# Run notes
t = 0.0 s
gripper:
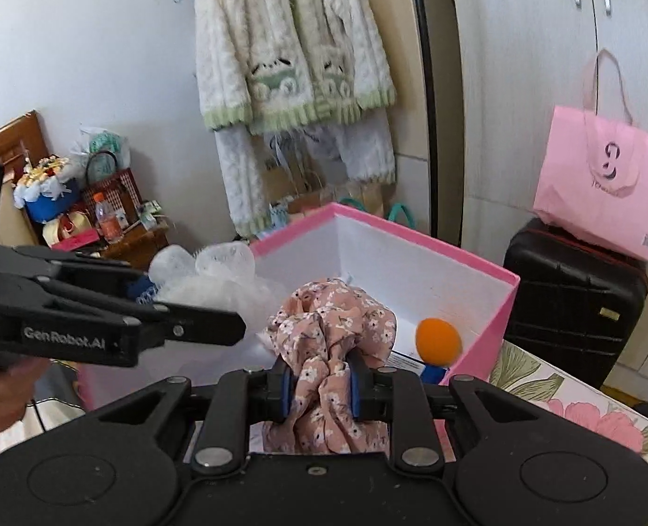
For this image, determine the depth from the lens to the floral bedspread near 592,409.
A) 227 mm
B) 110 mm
A
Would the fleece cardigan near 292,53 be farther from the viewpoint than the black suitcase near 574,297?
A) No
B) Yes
B
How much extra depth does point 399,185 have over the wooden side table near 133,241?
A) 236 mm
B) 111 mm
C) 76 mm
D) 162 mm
A
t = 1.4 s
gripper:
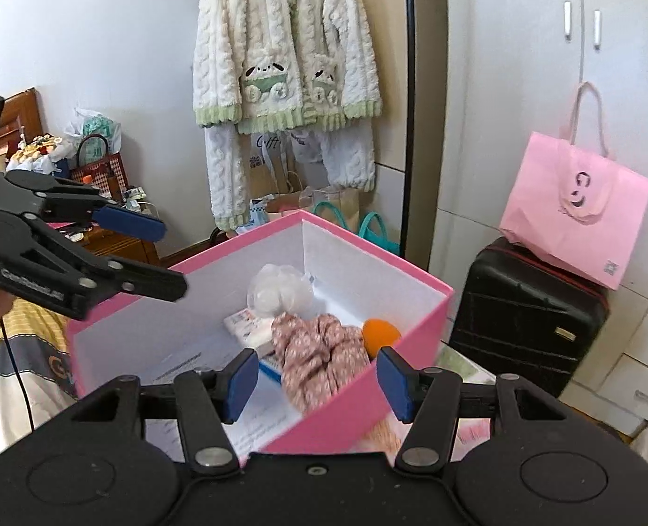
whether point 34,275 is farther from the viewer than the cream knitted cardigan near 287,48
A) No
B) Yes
A
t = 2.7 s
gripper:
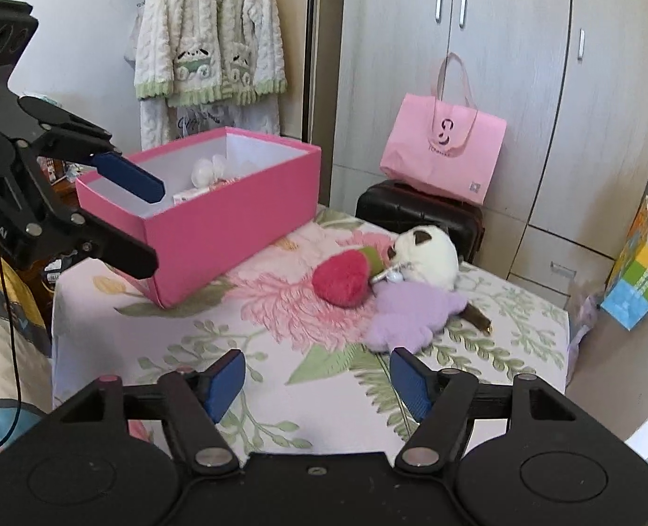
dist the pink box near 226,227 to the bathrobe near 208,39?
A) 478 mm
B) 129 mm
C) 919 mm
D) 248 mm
C
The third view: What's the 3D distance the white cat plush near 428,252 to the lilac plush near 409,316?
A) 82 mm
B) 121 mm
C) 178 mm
A
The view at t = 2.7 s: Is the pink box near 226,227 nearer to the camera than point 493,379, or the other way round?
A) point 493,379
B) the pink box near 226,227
A
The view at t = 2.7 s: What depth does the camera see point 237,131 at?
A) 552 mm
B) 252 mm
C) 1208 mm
A
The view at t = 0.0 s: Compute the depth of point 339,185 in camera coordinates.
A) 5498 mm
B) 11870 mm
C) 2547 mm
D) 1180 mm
D
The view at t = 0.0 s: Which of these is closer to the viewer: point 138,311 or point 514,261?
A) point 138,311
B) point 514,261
A
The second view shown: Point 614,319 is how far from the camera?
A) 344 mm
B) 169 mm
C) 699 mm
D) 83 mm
C
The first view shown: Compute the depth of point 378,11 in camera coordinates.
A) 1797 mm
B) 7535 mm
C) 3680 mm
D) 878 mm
D
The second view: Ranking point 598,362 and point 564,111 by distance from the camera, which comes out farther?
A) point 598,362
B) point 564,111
A
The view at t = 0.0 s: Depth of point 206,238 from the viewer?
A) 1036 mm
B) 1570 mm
B
